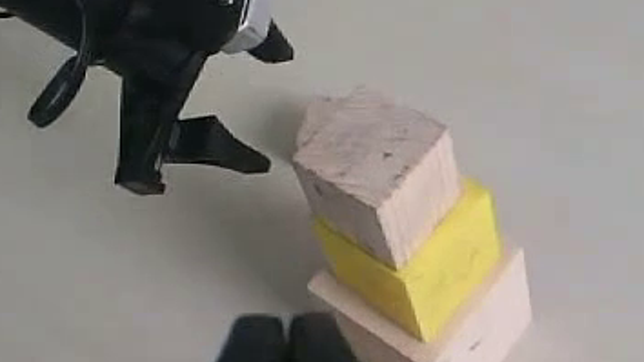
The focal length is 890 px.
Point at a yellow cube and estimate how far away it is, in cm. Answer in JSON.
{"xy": [417, 295], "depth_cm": 40.9}
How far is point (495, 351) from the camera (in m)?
0.492
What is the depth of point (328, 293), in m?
0.470
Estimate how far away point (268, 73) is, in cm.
70.0
